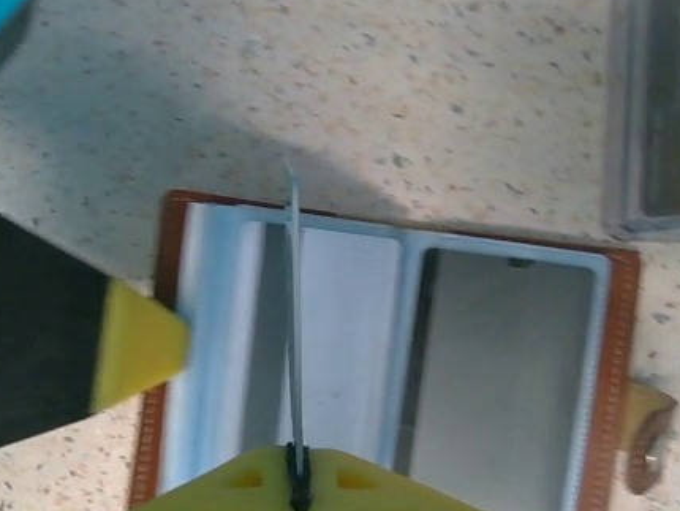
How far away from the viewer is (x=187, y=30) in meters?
0.241

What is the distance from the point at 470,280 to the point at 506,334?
21mm

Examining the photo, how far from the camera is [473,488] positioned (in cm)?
20.1

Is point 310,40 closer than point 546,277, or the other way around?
point 546,277

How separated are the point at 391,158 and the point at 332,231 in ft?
0.132

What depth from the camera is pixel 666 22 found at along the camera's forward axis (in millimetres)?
190

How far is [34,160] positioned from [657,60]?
0.237 m

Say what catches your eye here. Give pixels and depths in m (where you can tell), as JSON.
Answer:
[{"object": "thin credit card", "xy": [294, 326]}, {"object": "grey card", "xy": [491, 397], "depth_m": 0.202}]

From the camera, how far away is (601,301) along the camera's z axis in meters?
0.200

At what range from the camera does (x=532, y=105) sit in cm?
21.0

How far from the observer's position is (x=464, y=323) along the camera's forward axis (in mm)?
203

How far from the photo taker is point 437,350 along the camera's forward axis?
0.202 meters

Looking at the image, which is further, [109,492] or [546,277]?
[109,492]

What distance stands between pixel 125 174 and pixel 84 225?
0.092 feet

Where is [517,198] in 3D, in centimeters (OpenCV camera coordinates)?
(5.9, -1.9, 21.0)

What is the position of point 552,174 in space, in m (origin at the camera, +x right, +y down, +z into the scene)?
(0.069, -0.026, 0.208)

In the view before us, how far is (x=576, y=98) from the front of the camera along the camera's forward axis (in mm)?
207
